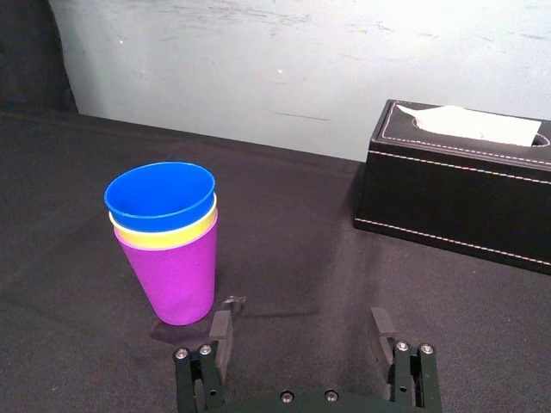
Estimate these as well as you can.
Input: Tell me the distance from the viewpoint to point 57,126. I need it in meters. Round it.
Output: About 0.54m
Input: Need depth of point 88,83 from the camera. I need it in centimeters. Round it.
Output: About 89cm
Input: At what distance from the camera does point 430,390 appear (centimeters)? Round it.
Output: About 13cm
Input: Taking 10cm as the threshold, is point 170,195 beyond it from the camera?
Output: Yes
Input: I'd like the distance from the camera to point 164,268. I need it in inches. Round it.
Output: About 8in
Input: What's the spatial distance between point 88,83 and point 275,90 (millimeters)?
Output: About 533mm
